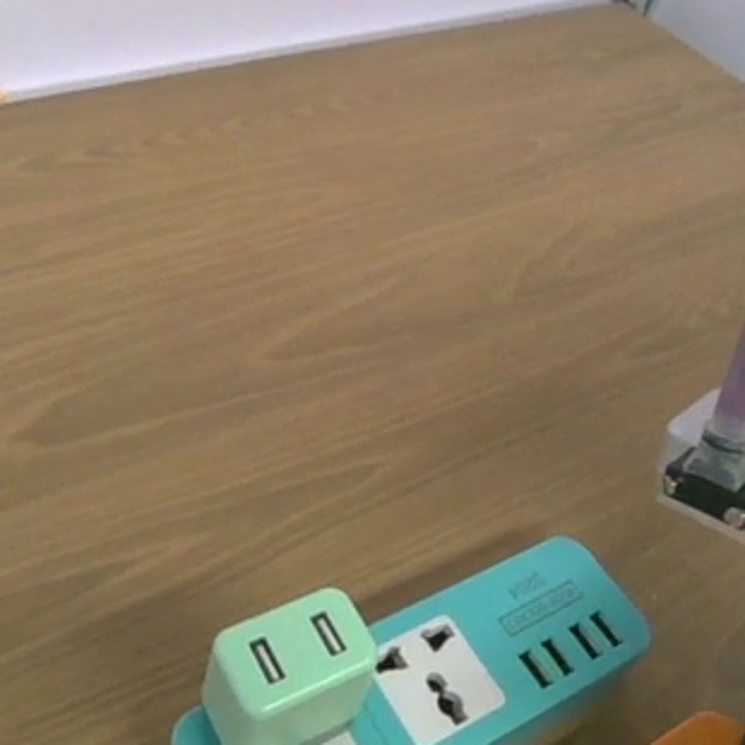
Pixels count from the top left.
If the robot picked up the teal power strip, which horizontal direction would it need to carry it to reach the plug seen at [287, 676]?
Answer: Left
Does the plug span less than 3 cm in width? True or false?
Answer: False
